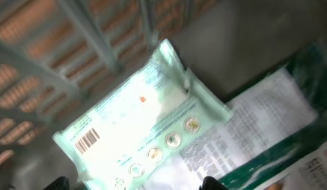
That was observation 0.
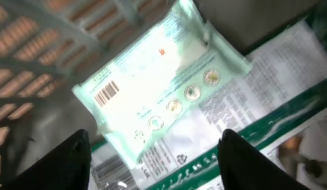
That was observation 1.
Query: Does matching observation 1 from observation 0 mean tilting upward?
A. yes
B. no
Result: B.
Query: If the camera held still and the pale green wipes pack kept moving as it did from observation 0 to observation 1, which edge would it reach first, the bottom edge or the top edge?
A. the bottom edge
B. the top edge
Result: B.
